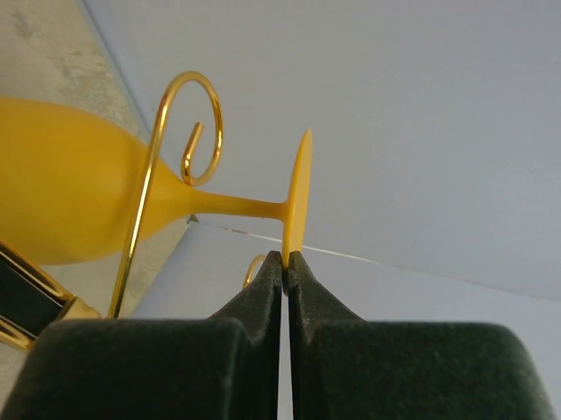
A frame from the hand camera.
Say the depth of point (55, 122).
A) 12.2 cm
B) 5.9 cm
Answer: A
Say the depth of point (119, 112).
A) 12.7 cm
B) 46.2 cm
C) 6.7 cm
D) 24.3 cm
Answer: B
Say the depth of point (396, 194).
A) 23.4 cm
B) 101.2 cm
C) 48.6 cm
Answer: C
